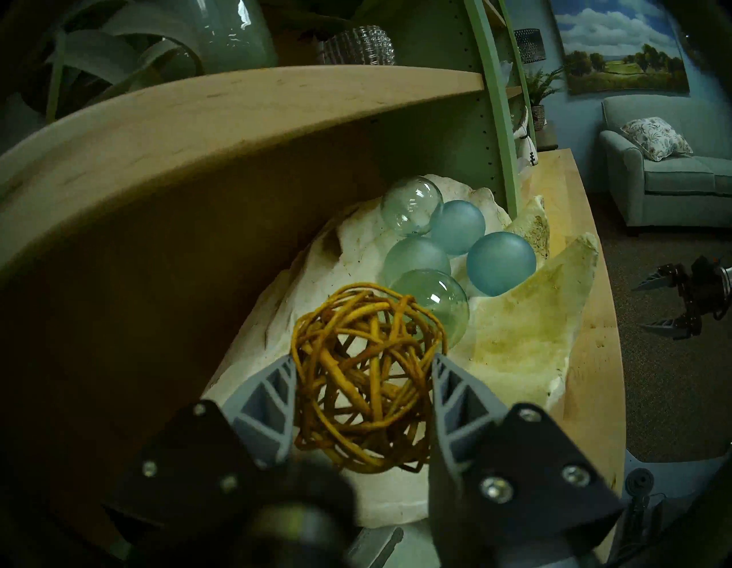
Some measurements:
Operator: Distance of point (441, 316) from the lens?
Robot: 312 millimeters.
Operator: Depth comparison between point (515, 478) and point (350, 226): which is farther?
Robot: Point (350, 226).
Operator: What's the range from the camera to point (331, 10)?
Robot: 259 millimeters.
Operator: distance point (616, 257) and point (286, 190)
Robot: 2061 millimeters.
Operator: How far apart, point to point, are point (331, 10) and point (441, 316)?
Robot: 368 millimeters.
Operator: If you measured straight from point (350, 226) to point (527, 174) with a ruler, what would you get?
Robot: 915 millimeters.
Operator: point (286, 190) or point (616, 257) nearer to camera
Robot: Point (286, 190).
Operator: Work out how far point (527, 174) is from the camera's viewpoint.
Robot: 990 millimeters.
